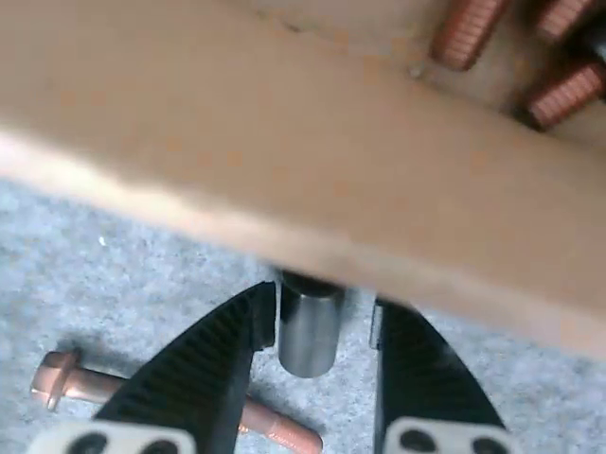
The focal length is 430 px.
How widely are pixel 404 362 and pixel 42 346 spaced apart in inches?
4.87

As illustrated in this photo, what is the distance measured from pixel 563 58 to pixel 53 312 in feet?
0.509

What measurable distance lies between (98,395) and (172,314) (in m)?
0.039

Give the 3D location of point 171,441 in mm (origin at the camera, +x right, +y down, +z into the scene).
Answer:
(-22, 34, 69)

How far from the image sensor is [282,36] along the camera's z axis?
78mm

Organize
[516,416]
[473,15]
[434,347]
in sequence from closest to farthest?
1. [473,15]
2. [434,347]
3. [516,416]

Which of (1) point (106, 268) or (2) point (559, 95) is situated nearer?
(2) point (559, 95)

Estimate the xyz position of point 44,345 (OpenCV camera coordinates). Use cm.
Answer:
(-9.1, 4.0, 14.6)

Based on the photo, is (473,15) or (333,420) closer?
(473,15)

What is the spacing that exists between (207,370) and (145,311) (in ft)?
0.185

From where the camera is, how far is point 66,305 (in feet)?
0.440

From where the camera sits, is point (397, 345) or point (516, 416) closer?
point (397, 345)

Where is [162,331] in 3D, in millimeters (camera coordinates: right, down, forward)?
(-49, 34, 140)

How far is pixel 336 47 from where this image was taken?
8.6 cm

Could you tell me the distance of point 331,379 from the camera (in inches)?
6.06

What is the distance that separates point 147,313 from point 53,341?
1.49 inches

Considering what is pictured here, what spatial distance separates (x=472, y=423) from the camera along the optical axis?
0.080 m

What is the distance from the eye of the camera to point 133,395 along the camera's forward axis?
7.8 cm

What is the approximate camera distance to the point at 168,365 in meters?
0.086

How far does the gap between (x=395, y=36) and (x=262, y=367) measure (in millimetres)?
114

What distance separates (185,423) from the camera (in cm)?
7.6

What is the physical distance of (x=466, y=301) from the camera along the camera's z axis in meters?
0.042

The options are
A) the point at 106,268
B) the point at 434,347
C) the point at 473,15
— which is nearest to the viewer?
the point at 473,15
